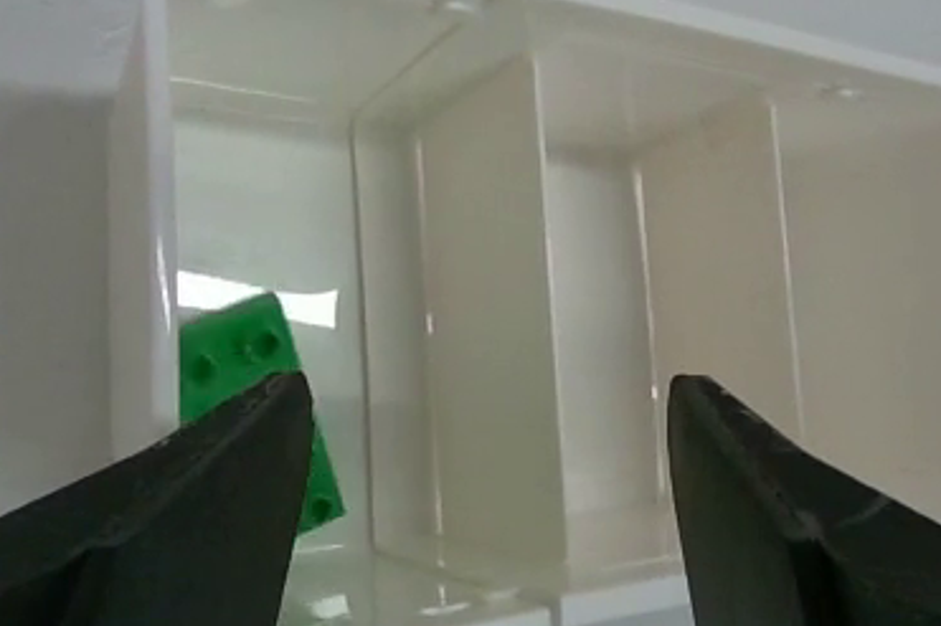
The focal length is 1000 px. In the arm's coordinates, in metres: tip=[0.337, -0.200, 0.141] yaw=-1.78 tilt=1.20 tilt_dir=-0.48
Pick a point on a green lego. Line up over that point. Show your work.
Green lego: pixel (239, 343)
Where the gripper would land: (227, 447)
Gap right in the picture ≈ -0.003 m
Gap up in the picture ≈ 0.025 m
Picture right, in the arm's axes = (cos(yaw), sin(yaw)) = (cos(-1.78), sin(-1.78)) = (-0.208, -0.978)
Picture up, in the arm's axes = (-sin(yaw), cos(yaw)) = (0.978, -0.208)
Move = gap right · picture right + gap up · picture up = -0.003 · (-0.208, -0.978) + 0.025 · (0.978, -0.208) = (0.025, -0.002) m
New position = tip + move = (0.337, -0.200) + (0.025, -0.002) = (0.362, -0.202) m
Length of the move = √(0.025² + (-0.002)²) = 0.025 m
Lined up to begin with (within 0.02 m)? 0.025 ≥ 0.02, so no
